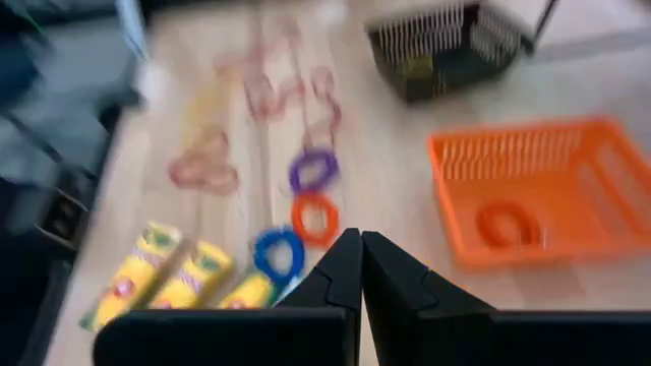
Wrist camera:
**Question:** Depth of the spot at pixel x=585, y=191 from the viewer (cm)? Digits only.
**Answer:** 28.5

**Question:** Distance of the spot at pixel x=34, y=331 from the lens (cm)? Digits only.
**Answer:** 28.0

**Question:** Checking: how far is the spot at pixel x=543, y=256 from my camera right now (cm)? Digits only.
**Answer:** 22.8

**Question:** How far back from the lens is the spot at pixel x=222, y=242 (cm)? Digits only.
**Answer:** 30.6

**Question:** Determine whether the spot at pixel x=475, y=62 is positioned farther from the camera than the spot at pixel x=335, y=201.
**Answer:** yes

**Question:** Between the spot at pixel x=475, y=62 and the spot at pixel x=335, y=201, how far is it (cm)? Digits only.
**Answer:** 24.8

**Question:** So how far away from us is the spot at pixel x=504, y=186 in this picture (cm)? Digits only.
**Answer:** 29.8

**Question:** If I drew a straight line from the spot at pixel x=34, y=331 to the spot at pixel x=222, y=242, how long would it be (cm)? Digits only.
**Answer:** 17.1

